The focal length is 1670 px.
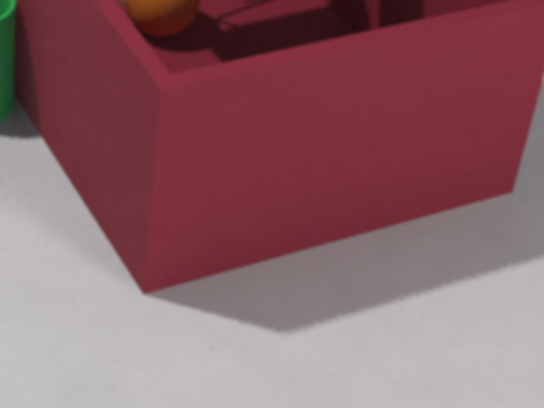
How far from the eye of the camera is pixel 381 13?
1.32 meters

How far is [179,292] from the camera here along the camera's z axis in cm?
111.6

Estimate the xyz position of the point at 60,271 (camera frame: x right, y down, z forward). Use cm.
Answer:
(-14.1, 4.5, 111.8)

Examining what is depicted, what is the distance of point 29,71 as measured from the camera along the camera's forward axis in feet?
3.98

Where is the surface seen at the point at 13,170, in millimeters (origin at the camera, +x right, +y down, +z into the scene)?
(-184, -24, 1192)

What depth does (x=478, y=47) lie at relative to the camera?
111.5 cm

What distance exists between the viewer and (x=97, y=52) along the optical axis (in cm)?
108.1

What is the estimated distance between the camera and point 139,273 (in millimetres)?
1107

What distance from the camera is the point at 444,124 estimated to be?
1.15 m

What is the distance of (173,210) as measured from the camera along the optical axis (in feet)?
3.52

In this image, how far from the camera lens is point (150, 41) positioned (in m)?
1.33
